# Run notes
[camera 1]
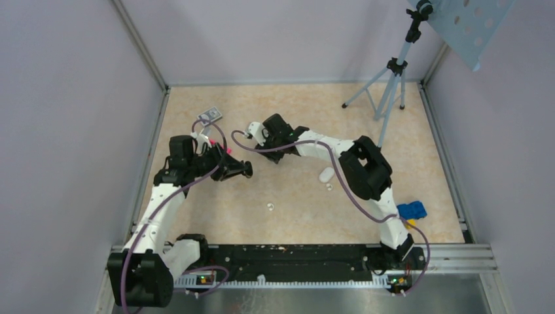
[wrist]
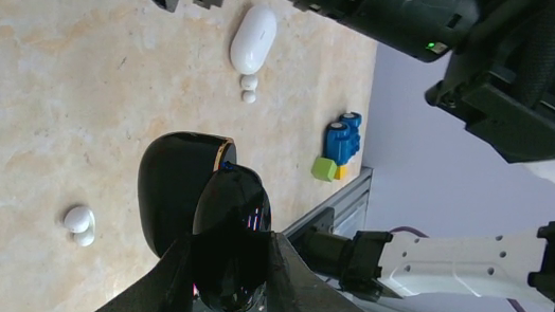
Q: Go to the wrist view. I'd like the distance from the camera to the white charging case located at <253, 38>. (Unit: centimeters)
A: ~40.9 cm
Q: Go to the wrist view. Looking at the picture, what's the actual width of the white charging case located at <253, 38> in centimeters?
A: ~3.2 cm
